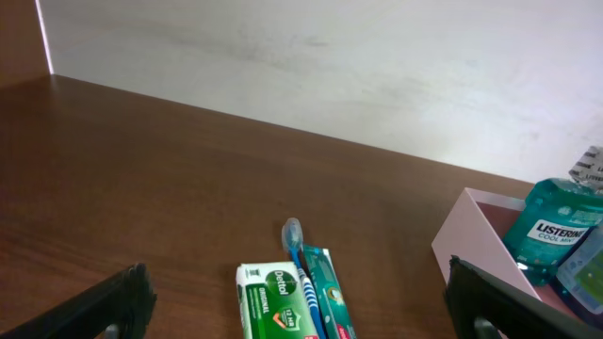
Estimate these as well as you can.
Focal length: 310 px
**If a divider were set up midway between the blue toothbrush @ <292, 235> and the teal mouthwash bottle @ <562, 213>, which compartment would the blue toothbrush @ <292, 235> end up in, from the camera's view: left or right?**
left

**Horizontally in the camera view, the space between the blue toothbrush @ <292, 235> and the teal mouthwash bottle @ <562, 213> lies on which side of the teal mouthwash bottle @ <562, 213>, left or right?**
left

